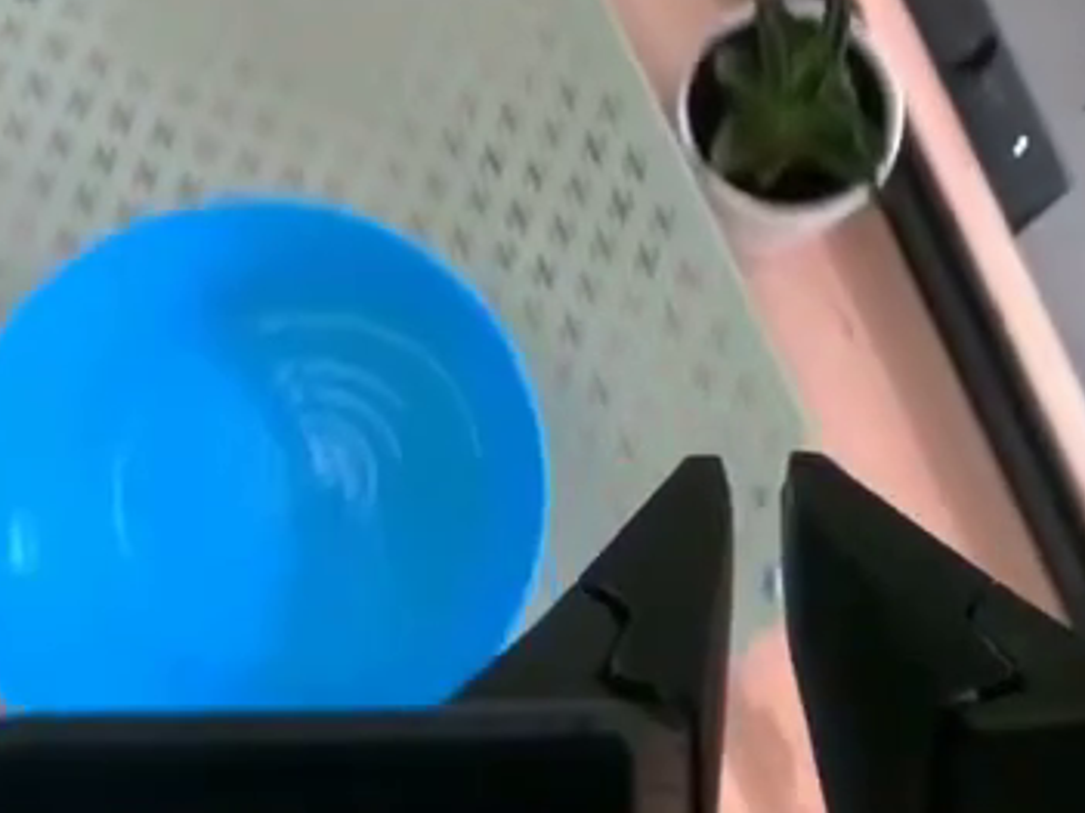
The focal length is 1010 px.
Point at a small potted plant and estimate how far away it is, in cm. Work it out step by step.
Location: (789, 100)
Opposite edges: (729, 17), (845, 215)
Span in the image = sqrt((845 - 729)**2 + (215 - 17)**2) = 229 px
Actual span ~ 7.5 cm
Distance from the camera = focal length * actual span / span in the image = 1010 * 7.5 / 229 = 33.1 cm
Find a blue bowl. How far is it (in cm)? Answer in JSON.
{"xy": [239, 486], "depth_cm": 24.0}
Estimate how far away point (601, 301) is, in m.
0.25
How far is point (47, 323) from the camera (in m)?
0.20
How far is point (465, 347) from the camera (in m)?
0.22
